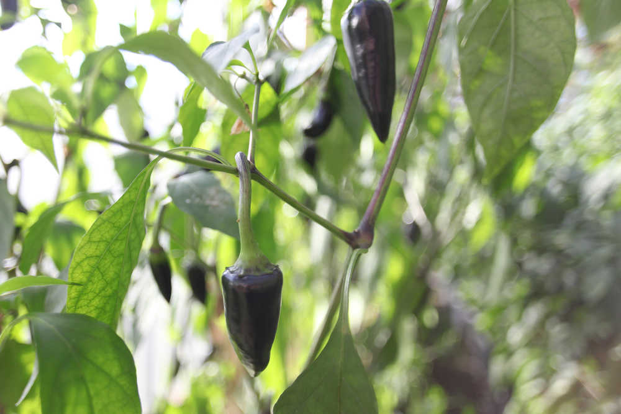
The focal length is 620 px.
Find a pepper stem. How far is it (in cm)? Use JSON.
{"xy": [243, 220], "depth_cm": 17.2}
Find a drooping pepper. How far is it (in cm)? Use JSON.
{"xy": [251, 290], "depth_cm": 16.6}
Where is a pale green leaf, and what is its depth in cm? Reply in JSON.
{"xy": [109, 254], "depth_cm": 18.0}
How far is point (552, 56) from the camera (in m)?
0.20
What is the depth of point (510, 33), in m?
0.20
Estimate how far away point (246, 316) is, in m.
0.17
